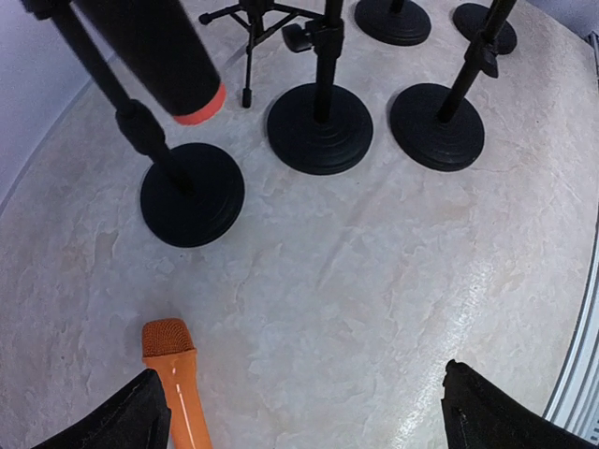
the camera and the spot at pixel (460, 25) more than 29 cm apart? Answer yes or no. yes
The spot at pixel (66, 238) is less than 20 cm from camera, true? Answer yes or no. no
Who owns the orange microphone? Can't tell from the photo
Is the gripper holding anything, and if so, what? No, it isn't holding anything
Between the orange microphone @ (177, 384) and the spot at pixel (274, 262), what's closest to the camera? the orange microphone @ (177, 384)
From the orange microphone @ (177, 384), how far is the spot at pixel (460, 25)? 57.8 cm
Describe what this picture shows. An open gripper is over a pale, marbled surface with an orange microphone lying on it, and beyond are several black stands with round bases, a small black tripod and a black cylinder with a reddish end.
